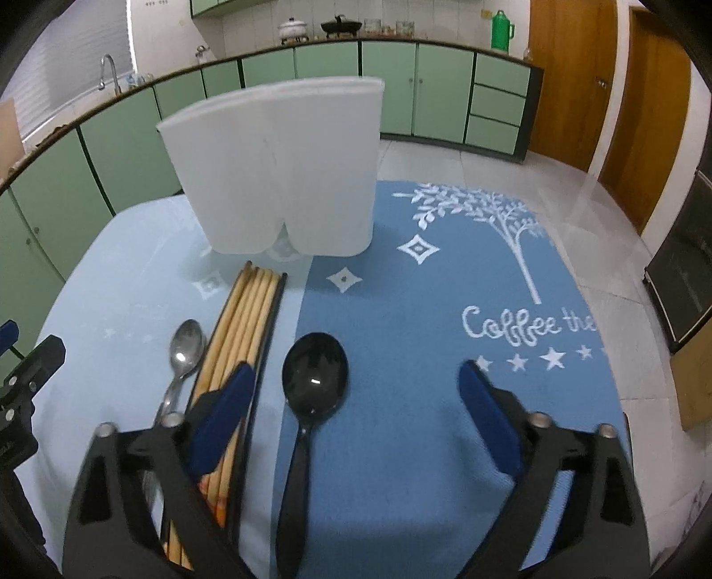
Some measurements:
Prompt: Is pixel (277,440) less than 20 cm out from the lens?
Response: yep

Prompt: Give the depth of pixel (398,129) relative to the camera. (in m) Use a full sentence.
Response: The camera sees pixel (398,129) at a depth of 1.659 m.

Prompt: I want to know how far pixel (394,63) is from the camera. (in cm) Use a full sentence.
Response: The estimated depth of pixel (394,63) from the camera is 127.8 cm.

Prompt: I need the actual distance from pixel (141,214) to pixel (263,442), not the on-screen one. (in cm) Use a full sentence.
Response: In the real scene, pixel (141,214) and pixel (263,442) are separated by 34.8 cm, point to point.

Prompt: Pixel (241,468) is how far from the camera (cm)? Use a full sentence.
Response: The camera is separated from pixel (241,468) by 11.0 cm.

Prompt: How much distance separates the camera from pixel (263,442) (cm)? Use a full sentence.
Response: From the viewpoint of this photo, pixel (263,442) is 12.3 cm away.

